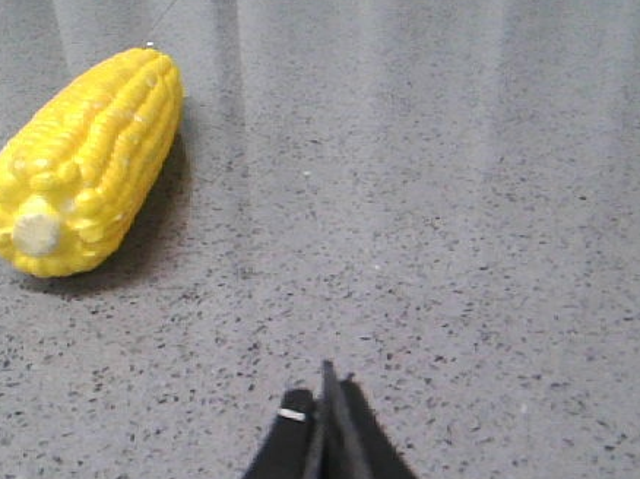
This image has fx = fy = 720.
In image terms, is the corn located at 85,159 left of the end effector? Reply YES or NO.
YES
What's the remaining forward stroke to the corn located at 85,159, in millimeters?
130 mm
